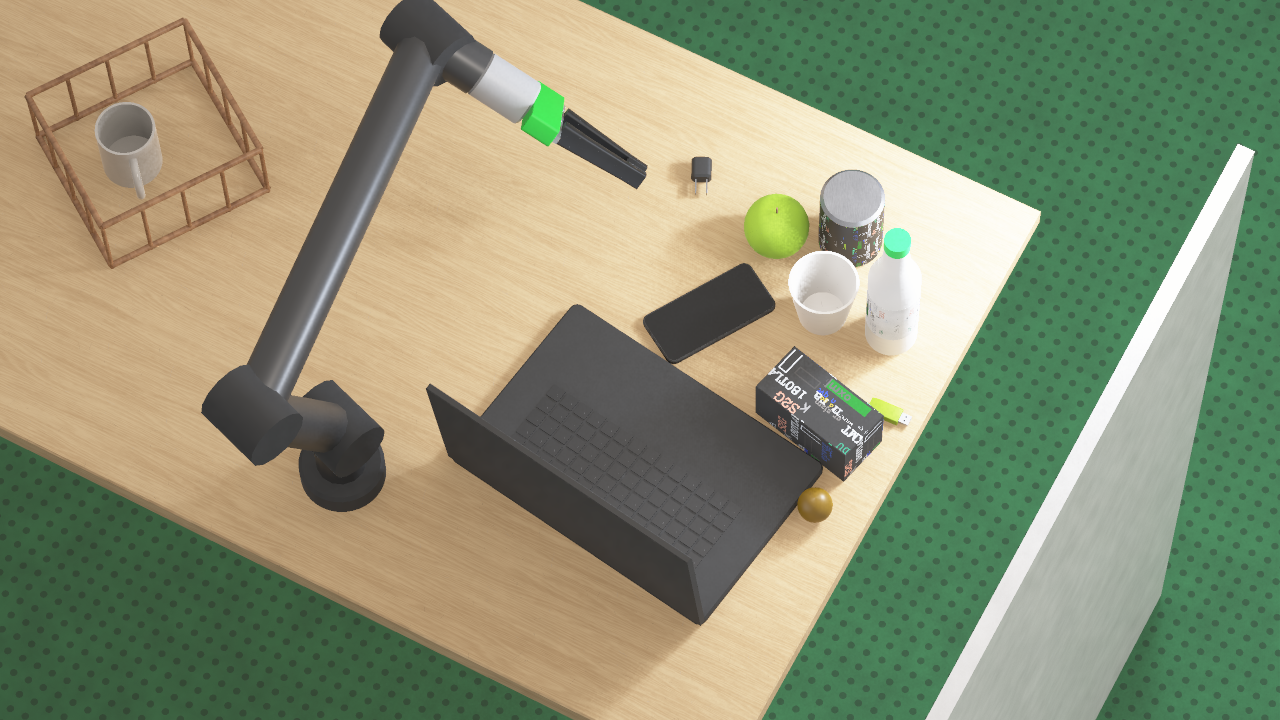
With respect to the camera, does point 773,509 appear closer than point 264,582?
Yes

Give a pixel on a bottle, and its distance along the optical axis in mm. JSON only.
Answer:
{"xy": [893, 296], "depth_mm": 5337}

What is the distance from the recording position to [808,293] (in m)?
5.491

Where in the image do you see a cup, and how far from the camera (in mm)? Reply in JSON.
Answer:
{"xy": [823, 291], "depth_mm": 5497}

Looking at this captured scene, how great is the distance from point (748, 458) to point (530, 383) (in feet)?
0.868

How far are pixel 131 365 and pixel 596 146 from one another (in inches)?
23.20

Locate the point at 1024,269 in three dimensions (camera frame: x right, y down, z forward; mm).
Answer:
(524, -123, 6529)

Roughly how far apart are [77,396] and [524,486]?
54.8 centimetres

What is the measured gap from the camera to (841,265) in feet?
17.860

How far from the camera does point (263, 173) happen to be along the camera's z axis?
18.134 feet

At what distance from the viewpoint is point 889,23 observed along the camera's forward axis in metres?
6.699

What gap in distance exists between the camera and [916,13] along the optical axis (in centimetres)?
670.5

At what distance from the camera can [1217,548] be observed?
6.346m

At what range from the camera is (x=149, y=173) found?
556.2 centimetres

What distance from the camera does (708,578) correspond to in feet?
17.512

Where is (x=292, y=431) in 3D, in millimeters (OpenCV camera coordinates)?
(-370, 76, 5107)

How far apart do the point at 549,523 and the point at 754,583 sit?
0.240 m

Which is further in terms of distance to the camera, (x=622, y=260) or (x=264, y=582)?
(x=264, y=582)
